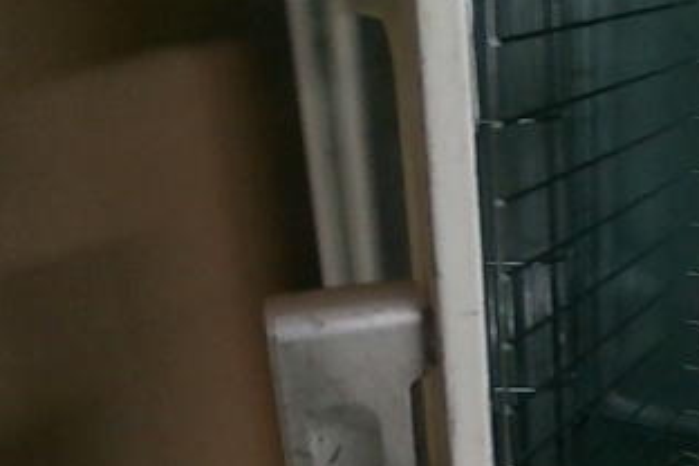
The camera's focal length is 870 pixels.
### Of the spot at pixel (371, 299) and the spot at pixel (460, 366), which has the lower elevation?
the spot at pixel (371, 299)

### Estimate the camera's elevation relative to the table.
approximately 9.2 inches

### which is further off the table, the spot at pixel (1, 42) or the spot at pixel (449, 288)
the spot at pixel (449, 288)

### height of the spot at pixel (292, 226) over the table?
approximately 0.0 inches

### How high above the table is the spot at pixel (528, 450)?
approximately 1.8 inches

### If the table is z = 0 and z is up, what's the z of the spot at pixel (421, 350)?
approximately 5.8 inches

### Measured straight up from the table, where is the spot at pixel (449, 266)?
approximately 6.3 inches

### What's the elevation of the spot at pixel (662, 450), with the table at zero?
approximately 3.1 inches

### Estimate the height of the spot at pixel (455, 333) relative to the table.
approximately 6.3 inches

